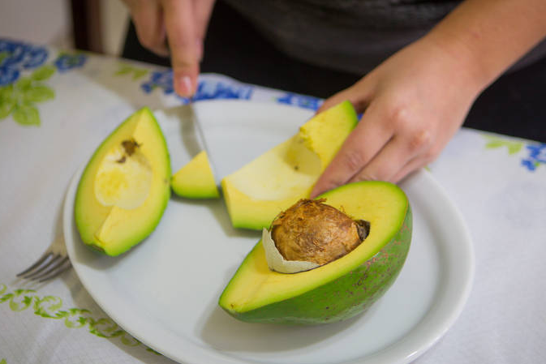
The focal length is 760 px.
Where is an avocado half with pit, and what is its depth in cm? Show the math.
Pixel: (336, 275)
Edges: (242, 320), (410, 215)
Span in pixels = √((410 - 242)² + (320 - 215)²) = 198 px
Actual span ≈ 11.5 cm
Depth = focal length · actual span / span in pixels = 760 · 11.5 / 198 = 44.1 cm
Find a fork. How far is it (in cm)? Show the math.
Pixel: (49, 263)
Edges: (28, 279), (66, 247)
Span in pixels = √((66 - 28)² + (279 - 247)²) = 50 px
Actual span ≈ 3.2 cm
Depth = focal length · actual span / span in pixels = 760 · 3.2 / 50 = 48.6 cm
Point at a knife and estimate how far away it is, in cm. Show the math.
Pixel: (187, 130)
Edges: (178, 106), (195, 155)
Span in pixels = √((195 - 178)² + (155 - 106)²) = 52 px
Actual span ≈ 4.1 cm
Depth = focal length · actual span / span in pixels = 760 · 4.1 / 52 = 59.9 cm
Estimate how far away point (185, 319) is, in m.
0.464
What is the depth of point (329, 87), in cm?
72.3
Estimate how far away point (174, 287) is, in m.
0.482
